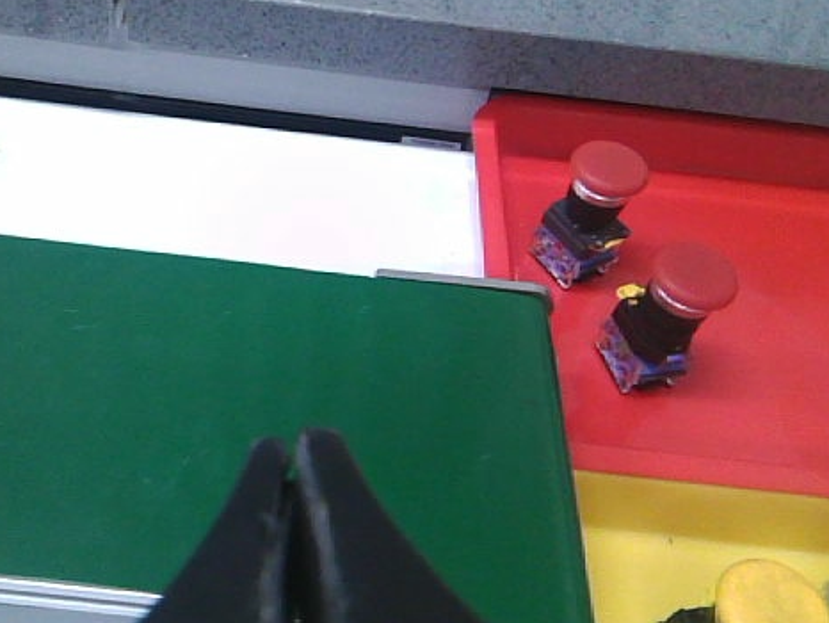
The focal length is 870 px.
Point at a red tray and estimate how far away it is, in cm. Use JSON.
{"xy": [764, 413], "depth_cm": 42.8}
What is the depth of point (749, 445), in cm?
41.6
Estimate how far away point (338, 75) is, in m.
0.527
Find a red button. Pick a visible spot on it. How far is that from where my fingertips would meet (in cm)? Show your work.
Where the fingertips would meet: at (303, 502), depth ~ 11.7 cm
Red button: at (609, 169), depth ~ 43.0 cm
Forward = object depth - fingertip depth = 43.0 - 11.7 = 31.3 cm
Right of the fingertips ~ 15.3 cm
Down from the fingertips ~ -7.9 cm
Straight-line distance = sqrt(forward**2 + right**2 + down**2) = sqrt(31.3**2 + 15.3**2 + (-7.9)**2) = 35.7 cm
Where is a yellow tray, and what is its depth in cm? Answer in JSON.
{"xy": [660, 538], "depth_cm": 38.4}
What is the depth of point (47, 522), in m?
0.303
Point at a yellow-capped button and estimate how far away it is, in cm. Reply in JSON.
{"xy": [772, 614], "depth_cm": 29.0}
